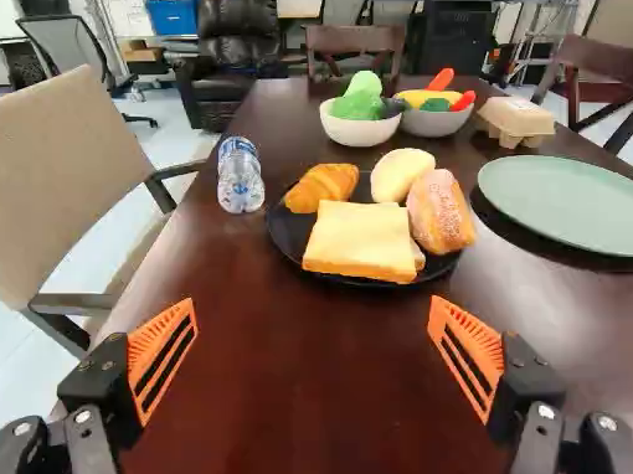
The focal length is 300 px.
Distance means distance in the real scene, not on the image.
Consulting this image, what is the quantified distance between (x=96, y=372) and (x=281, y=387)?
6.08 inches

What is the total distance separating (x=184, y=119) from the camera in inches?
112.60

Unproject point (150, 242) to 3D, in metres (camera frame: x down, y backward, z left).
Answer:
(0.014, -0.765, 0.435)

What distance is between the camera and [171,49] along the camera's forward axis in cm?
308.6

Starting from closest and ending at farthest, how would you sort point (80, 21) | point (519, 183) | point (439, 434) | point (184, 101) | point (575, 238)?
point (439, 434) < point (575, 238) < point (519, 183) < point (80, 21) < point (184, 101)

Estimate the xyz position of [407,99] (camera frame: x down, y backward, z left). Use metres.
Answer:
(-0.295, -0.631, -0.195)

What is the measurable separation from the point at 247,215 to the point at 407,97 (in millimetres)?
455

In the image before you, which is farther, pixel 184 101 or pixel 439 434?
pixel 184 101

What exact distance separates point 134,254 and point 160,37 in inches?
130.64

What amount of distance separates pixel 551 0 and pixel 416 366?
392.7 centimetres

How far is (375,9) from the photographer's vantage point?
116.22 inches

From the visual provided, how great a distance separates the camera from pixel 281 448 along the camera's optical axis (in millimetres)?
205

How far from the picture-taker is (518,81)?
389.0 cm

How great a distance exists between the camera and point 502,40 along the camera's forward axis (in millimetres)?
3620

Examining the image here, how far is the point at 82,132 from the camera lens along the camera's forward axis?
23.95 inches

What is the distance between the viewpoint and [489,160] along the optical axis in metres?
0.548

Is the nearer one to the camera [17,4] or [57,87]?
[57,87]

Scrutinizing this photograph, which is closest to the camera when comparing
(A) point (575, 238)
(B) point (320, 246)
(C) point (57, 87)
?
(B) point (320, 246)

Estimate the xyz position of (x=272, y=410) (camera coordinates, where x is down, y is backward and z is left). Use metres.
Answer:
(0.131, -0.224, 0.034)

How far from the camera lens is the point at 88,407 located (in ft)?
0.328

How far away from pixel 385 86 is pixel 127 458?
1.093 meters

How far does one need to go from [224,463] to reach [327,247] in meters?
0.195

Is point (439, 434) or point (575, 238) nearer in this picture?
point (439, 434)
